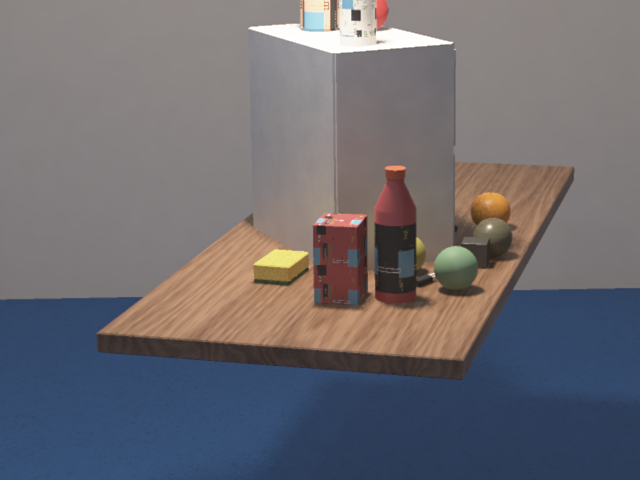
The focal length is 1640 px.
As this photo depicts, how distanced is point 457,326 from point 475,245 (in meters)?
0.305

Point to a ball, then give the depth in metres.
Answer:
(495, 235), 2.627 metres

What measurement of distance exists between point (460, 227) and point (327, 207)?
1.192 feet

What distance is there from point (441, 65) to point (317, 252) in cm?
38.6

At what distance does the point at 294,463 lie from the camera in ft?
12.496

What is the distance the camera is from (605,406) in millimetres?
4140

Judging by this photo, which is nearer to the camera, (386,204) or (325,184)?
(386,204)

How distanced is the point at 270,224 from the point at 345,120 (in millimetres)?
345

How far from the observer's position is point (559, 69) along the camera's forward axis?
497.3 centimetres

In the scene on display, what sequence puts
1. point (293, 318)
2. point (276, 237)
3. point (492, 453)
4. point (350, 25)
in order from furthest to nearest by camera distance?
point (492, 453) > point (276, 237) > point (350, 25) > point (293, 318)

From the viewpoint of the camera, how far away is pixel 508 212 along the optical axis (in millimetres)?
2813

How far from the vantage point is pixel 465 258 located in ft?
8.047

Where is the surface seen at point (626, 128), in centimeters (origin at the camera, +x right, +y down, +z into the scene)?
(93.9, -34.1, 502.3)

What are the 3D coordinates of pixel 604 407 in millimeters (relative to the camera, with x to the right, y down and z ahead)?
(717, 422, 4133)

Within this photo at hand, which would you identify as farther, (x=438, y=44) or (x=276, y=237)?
(x=276, y=237)

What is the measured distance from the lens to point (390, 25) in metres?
4.932

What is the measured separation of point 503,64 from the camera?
16.296 feet

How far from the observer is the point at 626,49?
16.276ft
